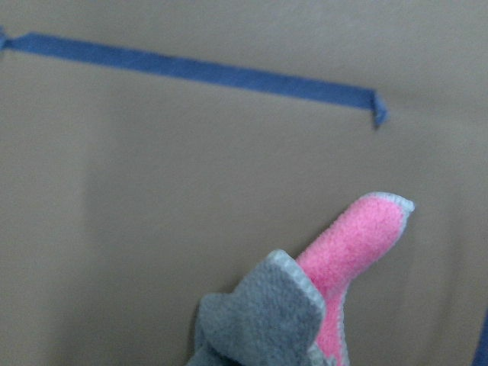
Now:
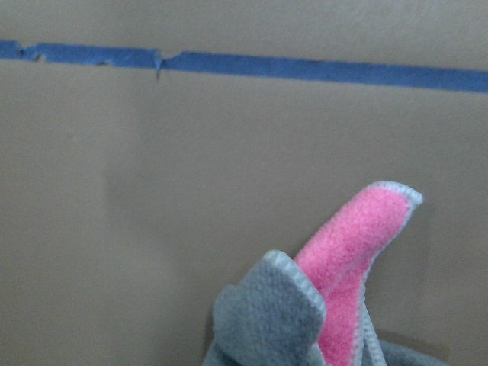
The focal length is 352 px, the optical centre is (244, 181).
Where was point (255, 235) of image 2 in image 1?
[100, 231]
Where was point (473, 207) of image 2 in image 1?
[309, 212]
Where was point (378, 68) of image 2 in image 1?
[226, 70]
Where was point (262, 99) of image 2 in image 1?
[110, 91]
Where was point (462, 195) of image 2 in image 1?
[299, 200]
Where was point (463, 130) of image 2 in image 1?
[302, 137]
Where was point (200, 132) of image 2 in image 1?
[45, 120]
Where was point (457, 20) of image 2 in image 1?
[301, 31]
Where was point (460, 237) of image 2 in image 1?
[297, 239]
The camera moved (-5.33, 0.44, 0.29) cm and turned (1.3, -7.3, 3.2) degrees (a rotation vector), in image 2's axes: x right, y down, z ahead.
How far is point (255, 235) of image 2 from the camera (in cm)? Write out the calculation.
Match in image 1: (100, 231)
Lens distortion: small
Corrected for the turn = (100, 231) rotated by (-1.3, 7.3, -3.2) degrees = (153, 243)
Parallax in x = 153 − 255 = -102 px
Pixels from centre = 153 − 244 = -91 px
Depth = (focal length × move right − pixels from centre × move ahead) ÷ parallax = (352 × (-5.33) − (-91) × 0.29) ÷ (-102) = (-1876.16 − (-26.39)) ÷ (-102) = -1849.77 ÷ (-102) = 18.1 cm
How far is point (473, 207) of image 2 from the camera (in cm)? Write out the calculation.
Match in image 1: (309, 212)
Lens distortion: small
Corrected for the turn = (309, 212) rotated by (-1.3, 7.3, -3.2) degrees = (359, 216)
Parallax in x = 359 − 473 = -114 px
Pixels from centre = 359 − 244 = 115 px
Depth = (focal length × move right − pixels from centre × move ahead) ÷ parallax = (352 × (-5.33) − 115 × 0.29) ÷ (-114) = (-1876.16 − 33.35) ÷ (-114) = -1909.51 ÷ (-114) = 16.8 cm
